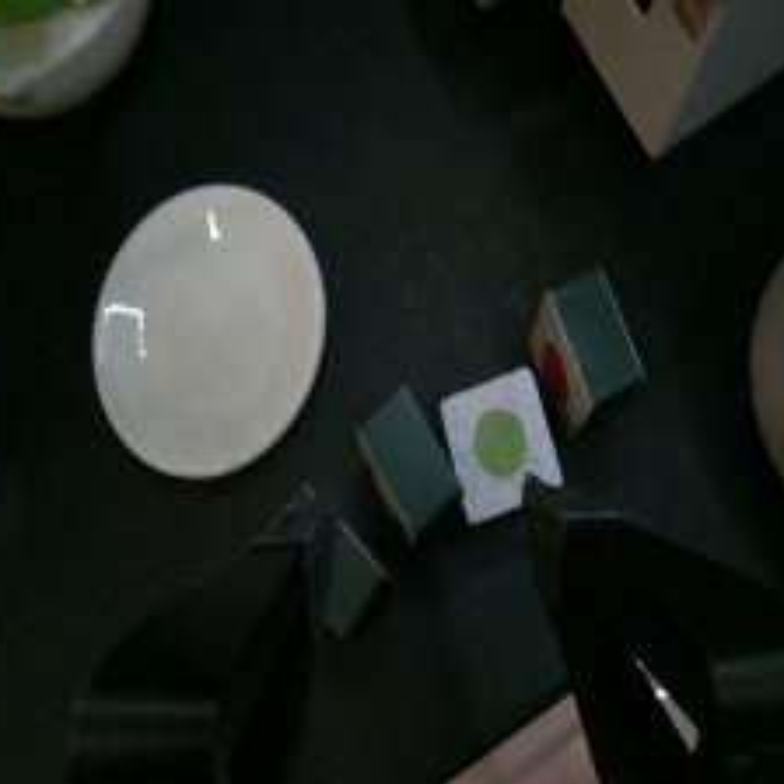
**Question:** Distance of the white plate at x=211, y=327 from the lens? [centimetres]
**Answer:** It's roughly 23.0 cm from the lens.

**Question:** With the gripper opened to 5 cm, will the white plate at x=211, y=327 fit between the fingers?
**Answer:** no

